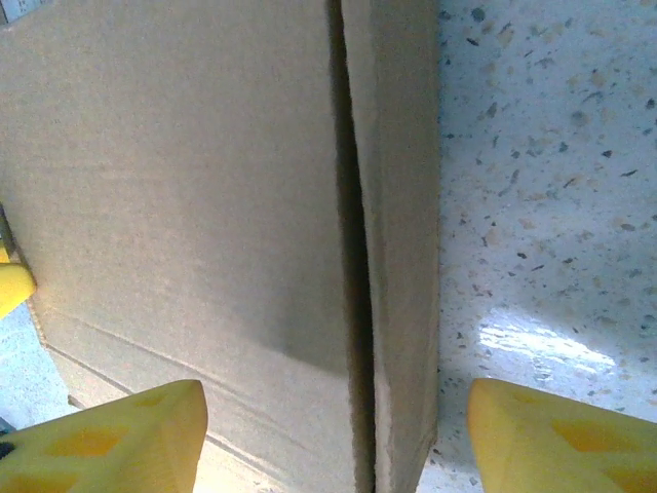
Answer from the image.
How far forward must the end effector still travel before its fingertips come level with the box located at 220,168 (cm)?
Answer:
3.4 cm
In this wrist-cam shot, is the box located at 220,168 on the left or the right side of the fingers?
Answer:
Left
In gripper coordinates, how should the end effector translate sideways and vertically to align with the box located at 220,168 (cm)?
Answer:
3.0 cm to the left / 4.5 cm up
